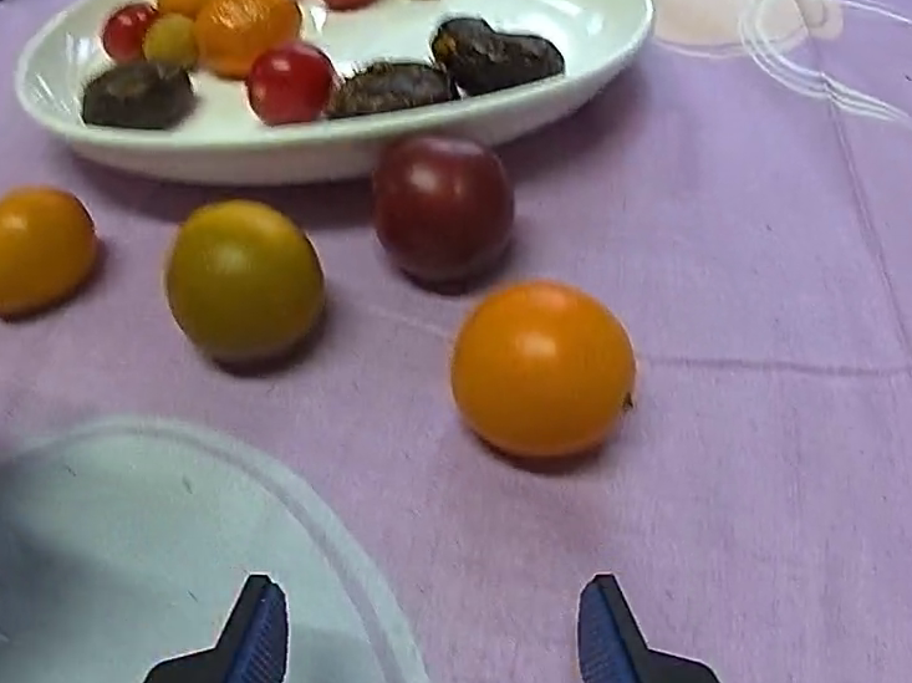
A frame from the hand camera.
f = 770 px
Compared with the spot now at the image centre, does the orange fruit at <29, 249> slip out of the picture later or earlier when the camera turns left?
[A] later
[B] earlier
-> [A] later
Which side, right or left, should the arm veer to avoid clipping the yellow-green fruit at <246, 278>?
[A] left
[B] right
-> [B] right
To tow the yellow-green fruit at <246, 278> farther from the orange fruit at <29, 249>, which way should the robot drag it, left or right?
[A] left
[B] right
-> [B] right
